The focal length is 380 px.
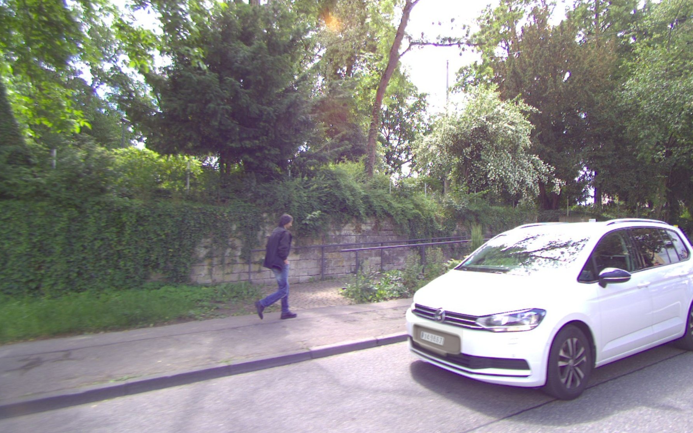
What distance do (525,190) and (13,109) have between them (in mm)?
15760

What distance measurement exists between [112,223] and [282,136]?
4221 millimetres

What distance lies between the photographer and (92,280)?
23.5 feet

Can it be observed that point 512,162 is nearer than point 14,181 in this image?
No

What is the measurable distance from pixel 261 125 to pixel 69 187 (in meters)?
3.80

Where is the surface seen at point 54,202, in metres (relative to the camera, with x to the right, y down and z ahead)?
(-5.32, -0.25, 7.06)

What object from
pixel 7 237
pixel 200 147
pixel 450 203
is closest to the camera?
pixel 7 237

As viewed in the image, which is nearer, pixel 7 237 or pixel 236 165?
pixel 7 237

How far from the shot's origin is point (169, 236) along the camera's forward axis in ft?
26.4

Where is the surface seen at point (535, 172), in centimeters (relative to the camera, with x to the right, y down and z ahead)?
(844, -191, 1706)

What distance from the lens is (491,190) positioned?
47.8 feet

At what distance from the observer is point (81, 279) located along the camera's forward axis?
715cm

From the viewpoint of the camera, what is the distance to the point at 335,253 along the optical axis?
1033cm

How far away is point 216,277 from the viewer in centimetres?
820

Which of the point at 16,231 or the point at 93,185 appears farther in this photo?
the point at 93,185

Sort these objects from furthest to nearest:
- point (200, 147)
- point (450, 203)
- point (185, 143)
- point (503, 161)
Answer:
point (503, 161), point (450, 203), point (200, 147), point (185, 143)

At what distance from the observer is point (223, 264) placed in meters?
8.72

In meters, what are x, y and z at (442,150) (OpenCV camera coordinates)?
(3.56, -2.36, 14.22)

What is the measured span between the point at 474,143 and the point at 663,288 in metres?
11.4

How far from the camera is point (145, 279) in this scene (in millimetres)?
7553

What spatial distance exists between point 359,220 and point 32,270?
720 centimetres

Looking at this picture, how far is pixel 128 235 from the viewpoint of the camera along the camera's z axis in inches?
299

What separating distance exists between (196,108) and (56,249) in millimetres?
3644
